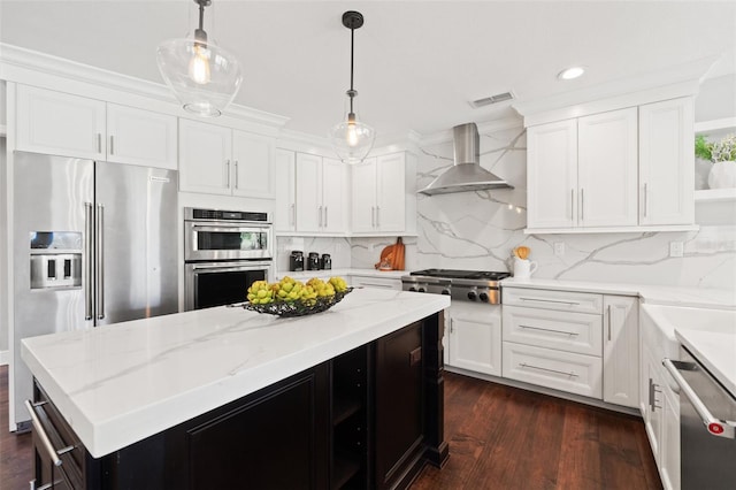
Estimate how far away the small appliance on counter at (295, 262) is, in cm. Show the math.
Endpoints: (296, 250), (296, 271)
True size ≈ 26.4 cm
Apparent size = 271 − 250 = 21 px
Focal length ≈ 340 px
Distance = focal length × true size ÷ apparent size = 340 × 26.4 ÷ 21 = 427.4 cm
